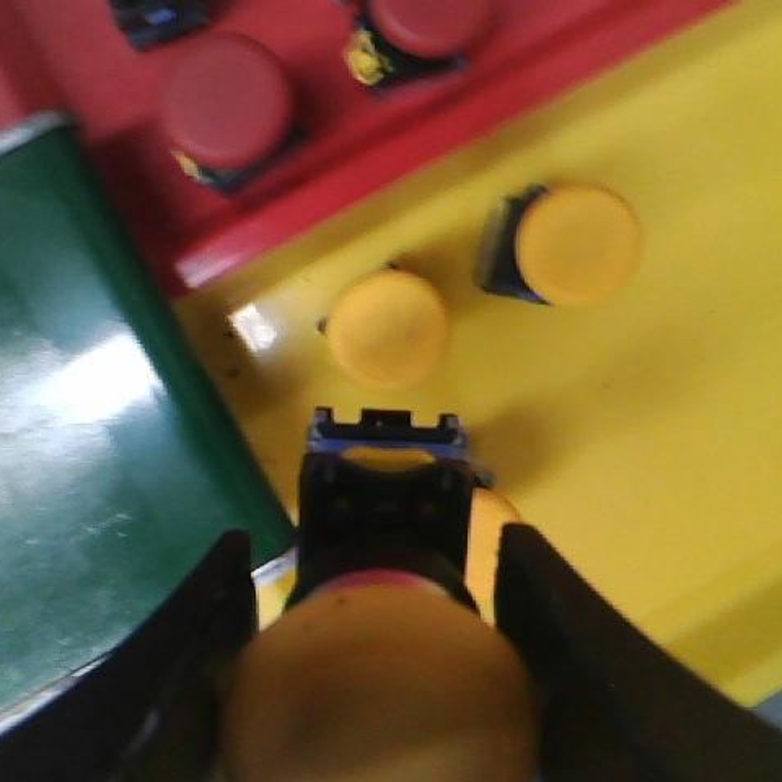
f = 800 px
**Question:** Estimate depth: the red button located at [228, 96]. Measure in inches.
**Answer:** 9.1 in

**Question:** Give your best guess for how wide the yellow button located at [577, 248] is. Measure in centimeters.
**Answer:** 3.8 cm

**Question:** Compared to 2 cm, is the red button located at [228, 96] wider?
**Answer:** yes

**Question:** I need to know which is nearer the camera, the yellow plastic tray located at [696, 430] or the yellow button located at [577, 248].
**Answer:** the yellow button

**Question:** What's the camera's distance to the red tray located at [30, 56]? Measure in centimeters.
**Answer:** 29.3 cm

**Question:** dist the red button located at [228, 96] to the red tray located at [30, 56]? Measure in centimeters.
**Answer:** 11.0 cm

